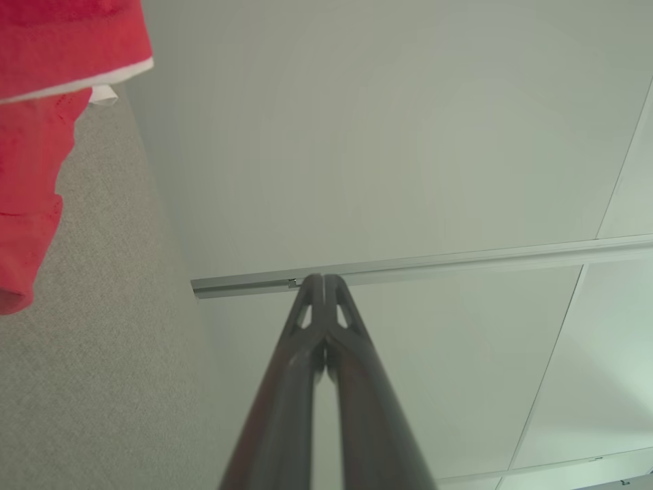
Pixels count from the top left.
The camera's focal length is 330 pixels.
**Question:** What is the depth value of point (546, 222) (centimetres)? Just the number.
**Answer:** 61

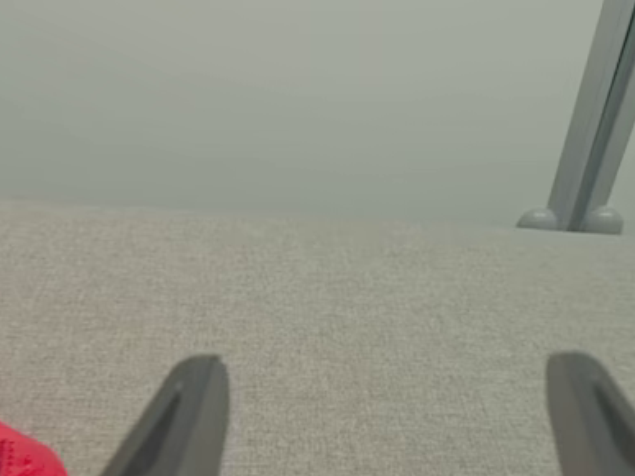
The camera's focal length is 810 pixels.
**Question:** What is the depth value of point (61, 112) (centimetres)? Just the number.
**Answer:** 69

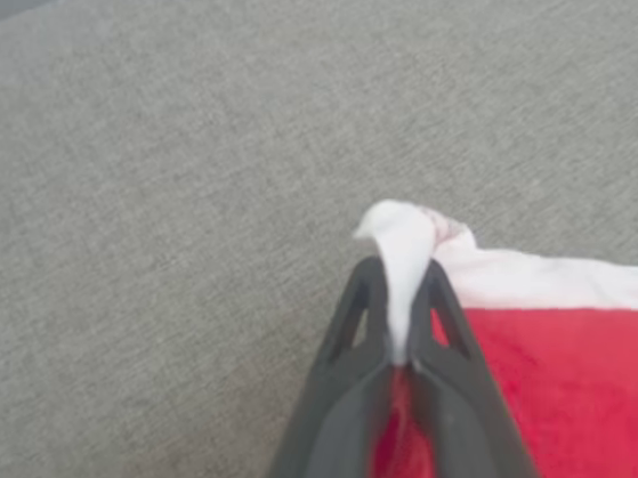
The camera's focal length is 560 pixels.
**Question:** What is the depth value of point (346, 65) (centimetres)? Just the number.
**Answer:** 20

